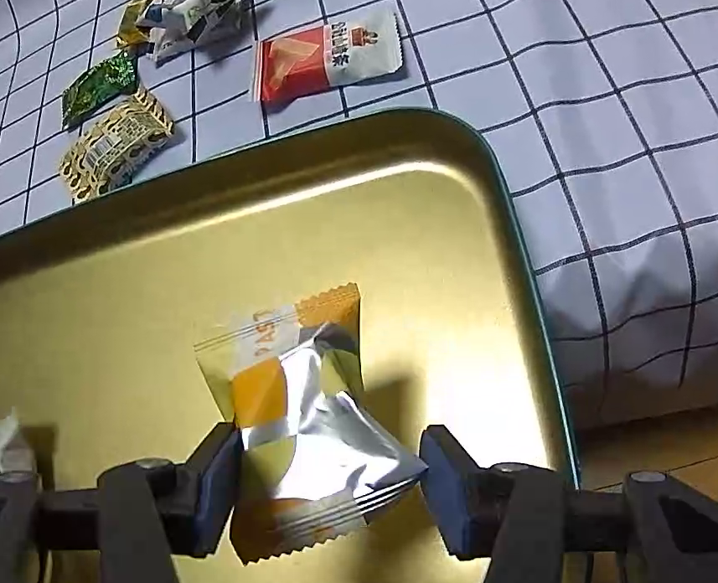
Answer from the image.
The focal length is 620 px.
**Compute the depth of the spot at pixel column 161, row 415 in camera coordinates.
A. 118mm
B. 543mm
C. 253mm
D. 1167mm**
C.

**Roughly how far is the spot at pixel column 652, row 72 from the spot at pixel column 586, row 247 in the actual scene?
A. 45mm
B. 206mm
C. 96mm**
C.

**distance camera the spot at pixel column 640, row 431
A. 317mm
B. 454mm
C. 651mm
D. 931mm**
B.

